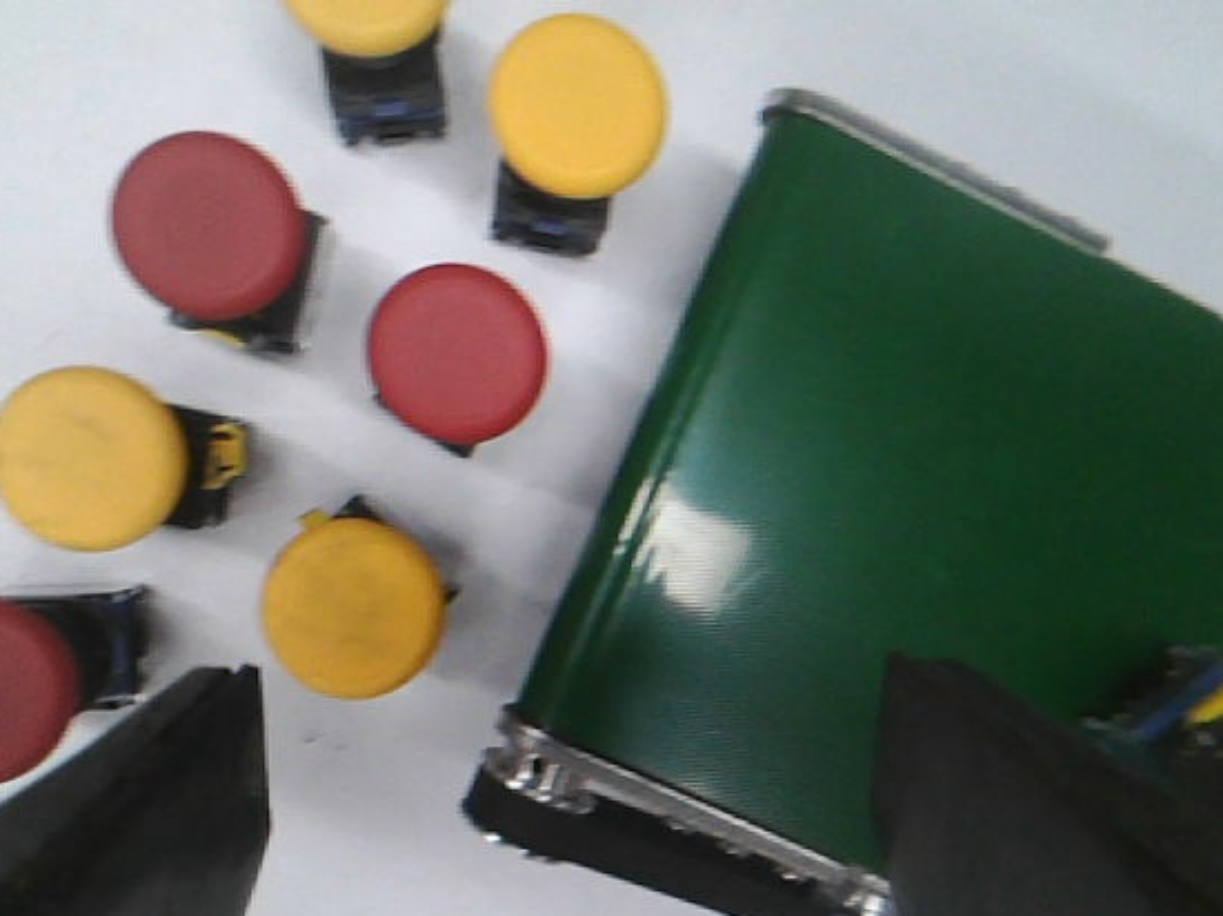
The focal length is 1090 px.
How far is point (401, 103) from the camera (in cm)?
26.6
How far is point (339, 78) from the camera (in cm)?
25.9
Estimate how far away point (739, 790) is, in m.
0.242
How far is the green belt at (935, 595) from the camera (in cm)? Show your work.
True span ≈ 15.1 cm
Endpoints: (826, 855), (1087, 237)
Span in pixels = √((1087 − 826)² + (855 − 237)²) = 671 px
Depth = focal length × true span / span in pixels = 1090 × 15.1 / 671 = 24.5 cm
